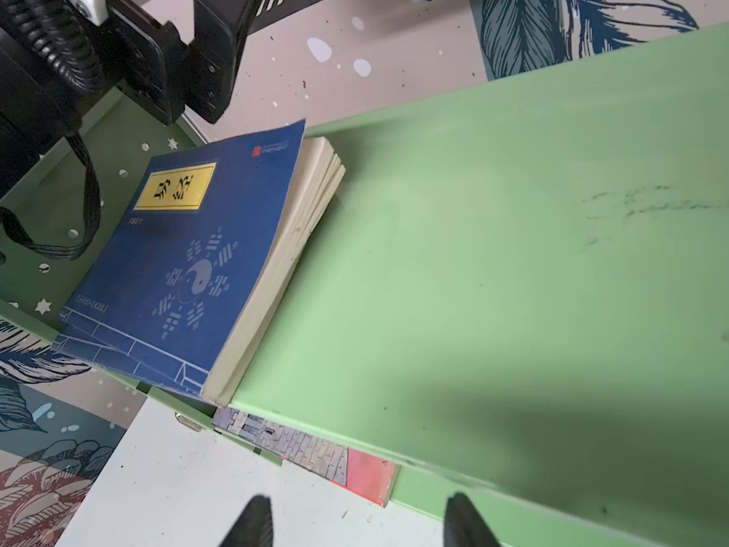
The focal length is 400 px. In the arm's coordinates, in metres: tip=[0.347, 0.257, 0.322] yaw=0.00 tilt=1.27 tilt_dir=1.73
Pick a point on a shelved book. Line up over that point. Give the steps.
Shelved book: pixel (167, 315)
Going straight down, the gripper lands at: (403, 543)
Error right in the picture ≈ -0.111 m
Error up in the picture ≈ 0.102 m
Picture right, in the arm's axes = (cos(yaw), sin(yaw)) = (cos(0.00), sin(0.00)) = (1.000, 0.000)
Picture up, in the arm's axes = (-sin(yaw), cos(yaw)) = (0.000, 1.000)
Move = error right × picture right + error up × picture up = -0.111 × (1.000, 0.000) + 0.102 × (0.000, 1.000) = (-0.111, 0.102) m
New position = tip + move = (0.347, 0.257) + (-0.111, 0.102) = (0.236, 0.359) m
Distance to move = √((-0.111)² + 0.102²) = 0.151 m
Lined up before moving (within 0.02 m)? 0.151 ≥ 0.02, so no
